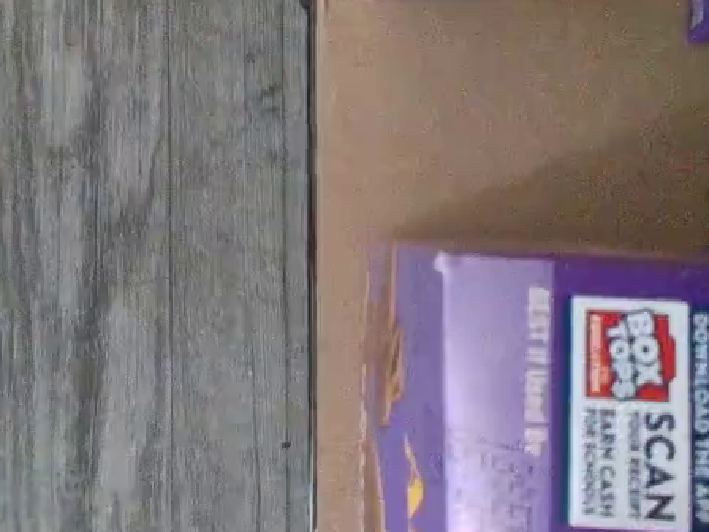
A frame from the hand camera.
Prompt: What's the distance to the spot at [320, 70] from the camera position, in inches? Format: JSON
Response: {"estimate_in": 12.6}

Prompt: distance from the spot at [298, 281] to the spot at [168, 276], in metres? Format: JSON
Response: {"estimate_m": 0.054}

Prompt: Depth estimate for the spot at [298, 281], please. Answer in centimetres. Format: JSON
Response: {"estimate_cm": 39.0}

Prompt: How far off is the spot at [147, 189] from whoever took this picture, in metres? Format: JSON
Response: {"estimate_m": 0.388}

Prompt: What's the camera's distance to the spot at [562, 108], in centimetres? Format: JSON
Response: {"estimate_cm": 31.9}

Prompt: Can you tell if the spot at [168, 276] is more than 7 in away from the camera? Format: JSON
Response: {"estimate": true}

